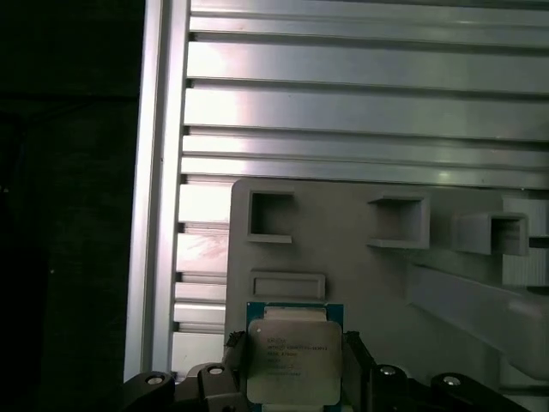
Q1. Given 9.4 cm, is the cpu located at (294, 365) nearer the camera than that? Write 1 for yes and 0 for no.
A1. 0

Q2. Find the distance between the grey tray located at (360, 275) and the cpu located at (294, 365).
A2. 13.1 cm.

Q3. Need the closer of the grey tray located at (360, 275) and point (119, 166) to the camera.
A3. The grey tray located at (360, 275).

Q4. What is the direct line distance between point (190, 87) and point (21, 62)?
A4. 121.9 cm.

